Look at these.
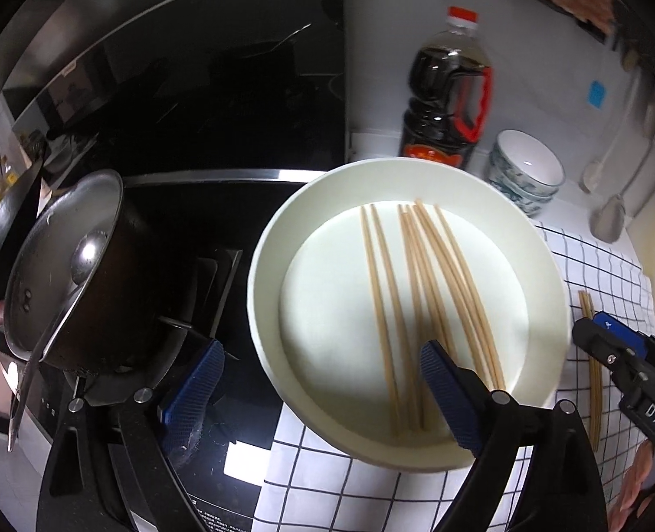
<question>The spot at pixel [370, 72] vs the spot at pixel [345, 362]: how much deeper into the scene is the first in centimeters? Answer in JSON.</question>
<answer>{"result_cm": 8.0}</answer>
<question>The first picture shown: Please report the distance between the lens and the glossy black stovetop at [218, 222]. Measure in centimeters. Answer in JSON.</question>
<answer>{"result_cm": 33.3}</answer>
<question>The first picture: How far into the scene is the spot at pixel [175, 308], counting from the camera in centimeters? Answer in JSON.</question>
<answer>{"result_cm": 21.2}</answer>
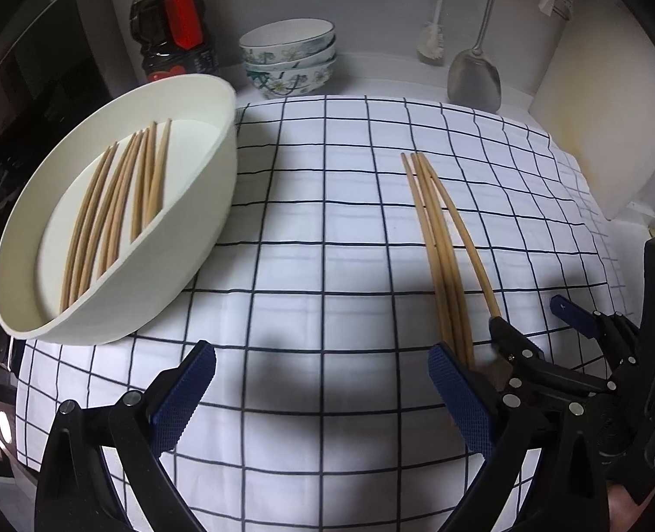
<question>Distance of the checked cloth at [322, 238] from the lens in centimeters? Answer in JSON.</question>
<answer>{"result_cm": 19.4}</answer>
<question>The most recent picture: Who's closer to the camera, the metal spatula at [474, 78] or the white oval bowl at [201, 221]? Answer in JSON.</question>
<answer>{"result": "white oval bowl"}</answer>
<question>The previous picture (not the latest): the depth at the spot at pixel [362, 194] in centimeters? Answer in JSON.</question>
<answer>{"result_cm": 28.8}</answer>
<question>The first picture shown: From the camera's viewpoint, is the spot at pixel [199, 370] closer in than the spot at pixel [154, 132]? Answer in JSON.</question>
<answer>{"result": true}</answer>
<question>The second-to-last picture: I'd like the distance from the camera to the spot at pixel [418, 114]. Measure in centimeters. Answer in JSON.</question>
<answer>{"result_cm": 25.4}</answer>
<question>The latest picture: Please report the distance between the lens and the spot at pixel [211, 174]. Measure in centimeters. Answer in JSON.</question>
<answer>{"result_cm": 13.1}</answer>
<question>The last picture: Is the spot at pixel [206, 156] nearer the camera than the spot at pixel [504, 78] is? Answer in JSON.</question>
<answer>{"result": true}</answer>
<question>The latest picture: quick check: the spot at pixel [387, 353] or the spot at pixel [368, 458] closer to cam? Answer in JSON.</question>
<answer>{"result": "spot at pixel [368, 458]"}</answer>
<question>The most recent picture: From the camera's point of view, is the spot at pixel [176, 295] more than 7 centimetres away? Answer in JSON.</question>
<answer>{"result": true}</answer>
